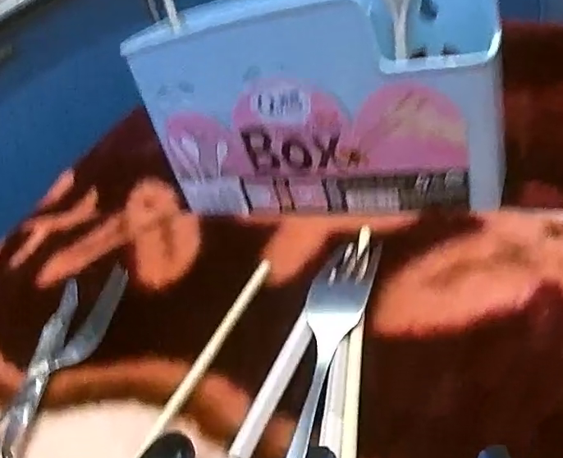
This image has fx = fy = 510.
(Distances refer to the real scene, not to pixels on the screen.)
> So how far is pixel 197,399 from pixel 304,116? Round it.
Approx. 13 cm
> Next: pixel 197,399 or pixel 65,57, which is closer to the camera?
Pixel 197,399
> How far away from the viewer does pixel 379,301 sit? Round it.
Approx. 19 cm
